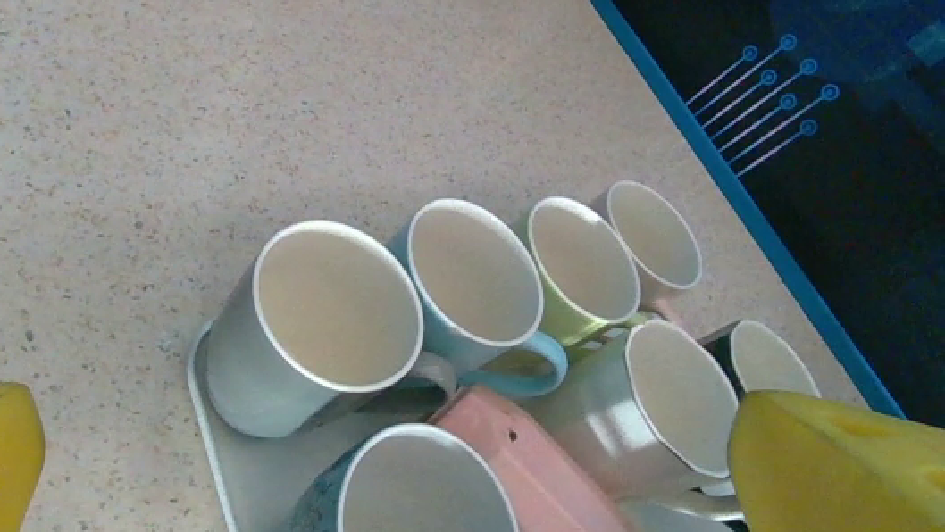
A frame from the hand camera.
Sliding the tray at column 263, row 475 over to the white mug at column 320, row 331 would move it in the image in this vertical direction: up.
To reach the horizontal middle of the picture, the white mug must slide right.
